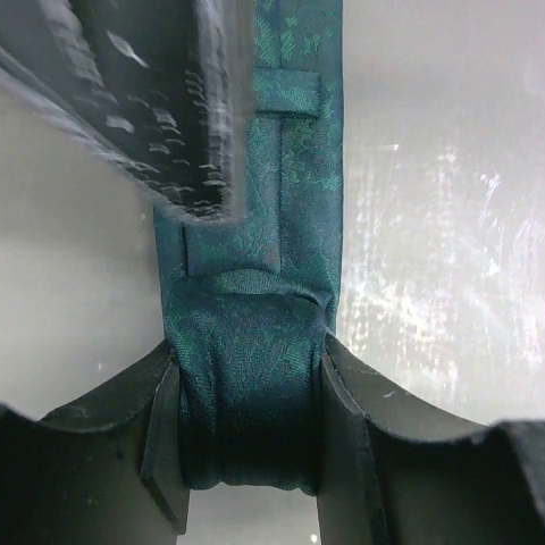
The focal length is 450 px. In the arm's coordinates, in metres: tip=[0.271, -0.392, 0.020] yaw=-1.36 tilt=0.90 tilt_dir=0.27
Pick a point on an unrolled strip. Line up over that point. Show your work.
Unrolled strip: at (295, 193)
Going straight down, the gripper lands at: (252, 330)
Error right in the picture ≈ 0.014 m
Error up in the picture ≈ 0.045 m
Picture right, in the arm's axes = (cos(yaw), sin(yaw)) = (cos(-1.36), sin(-1.36)) = (0.209, -0.978)
Picture up, in the arm's axes = (-sin(yaw), cos(yaw)) = (0.978, 0.209)
Move = error right * picture right + error up * picture up = 0.014 * (0.209, -0.978) + 0.045 * (0.978, 0.209) = (0.047, -0.004) m
Target = tip + move = (0.271, -0.392) + (0.047, -0.004) = (0.318, -0.396) m
Distance to move = sqrt(0.047^2 + (-0.004)^2) = 0.047 m
Lined up before the move (within 0.02 m)? 0.047 >= 0.02, so no
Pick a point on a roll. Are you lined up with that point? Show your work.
Roll: at (250, 341)
Going straight down, the gripper lands at: (252, 330)
Error right in the picture ≈ 0.001 m
Error up in the picture ≈ 0.001 m
Picture right, in the arm's axes = (cos(yaw), sin(yaw)) = (cos(-1.36), sin(-1.36)) = (0.209, -0.978)
Picture up, in the arm's axes = (-sin(yaw), cos(yaw)) = (0.978, 0.209)
Move = error right * picture right + error up * picture up = 0.001 * (0.209, -0.978) + 0.001 * (0.978, 0.209) = (0.001, -0.001) m
Target = tip + move = (0.271, -0.392) + (0.001, -0.001) = (0.272, -0.393) m
Distance to move = sqrt(0.001^2 + (-0.001)^2) = 0.001 m
Lined up (within 0.02 m)? 0.001 < 0.02, so yes
